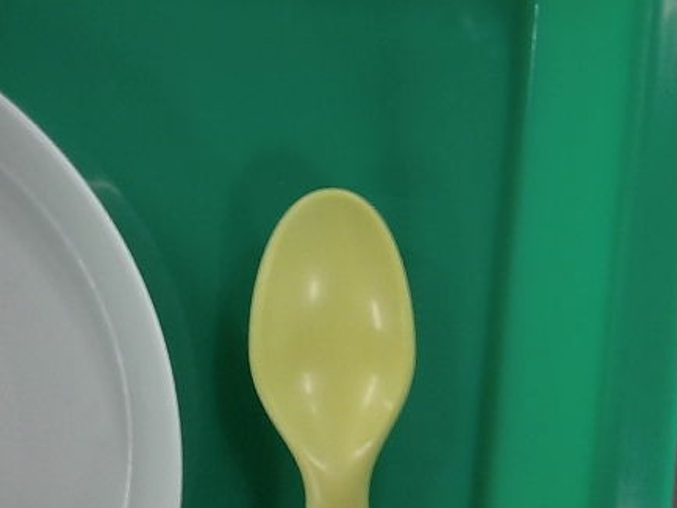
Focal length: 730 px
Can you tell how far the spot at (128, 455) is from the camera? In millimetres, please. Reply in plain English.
Looking through the camera, the spot at (128, 455) is about 150 millimetres away.
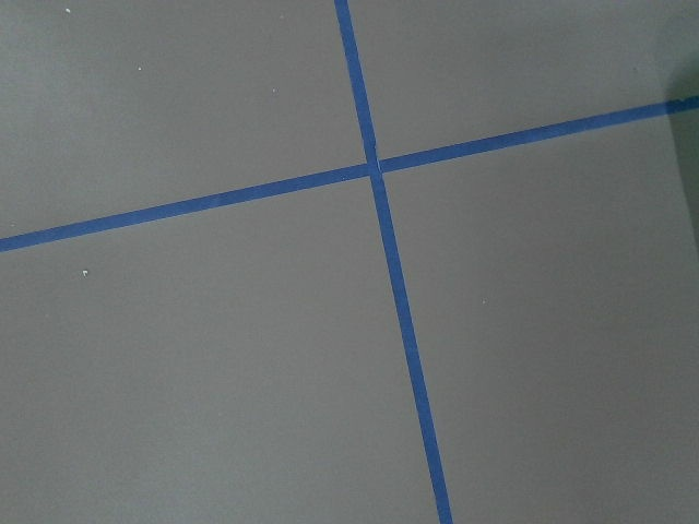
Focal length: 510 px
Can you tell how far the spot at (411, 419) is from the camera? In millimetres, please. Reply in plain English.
Looking through the camera, the spot at (411, 419) is about 378 millimetres away.
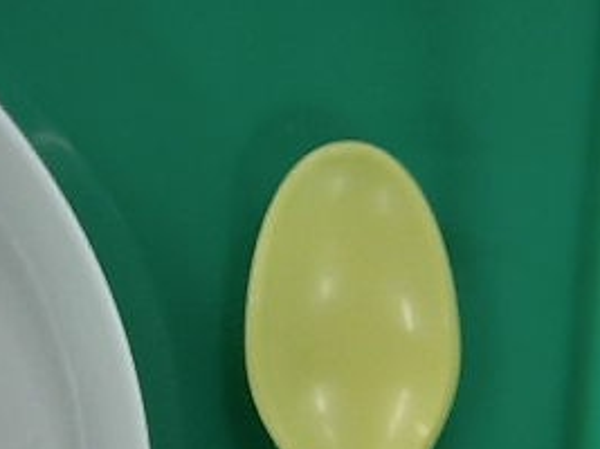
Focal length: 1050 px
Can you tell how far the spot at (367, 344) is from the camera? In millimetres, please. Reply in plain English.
Looking through the camera, the spot at (367, 344) is about 159 millimetres away.
